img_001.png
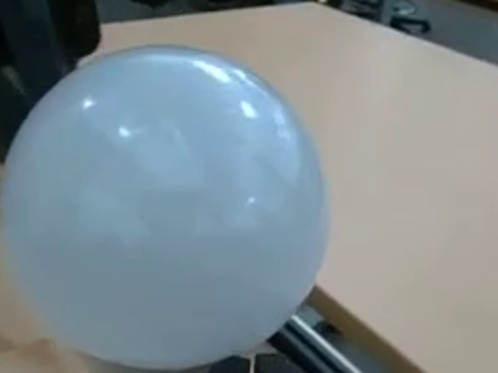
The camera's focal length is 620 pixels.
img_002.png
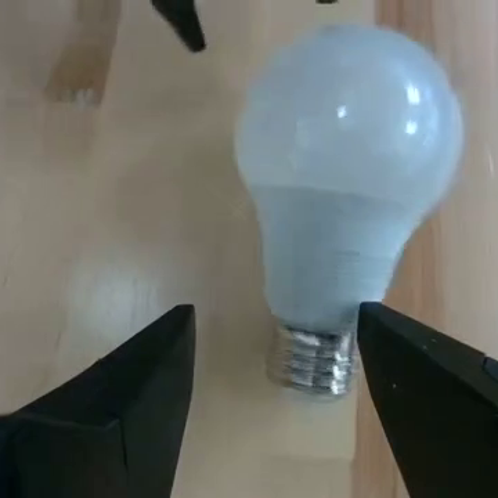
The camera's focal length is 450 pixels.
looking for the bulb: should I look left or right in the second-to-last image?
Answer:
left
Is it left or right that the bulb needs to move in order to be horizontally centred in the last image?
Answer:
left
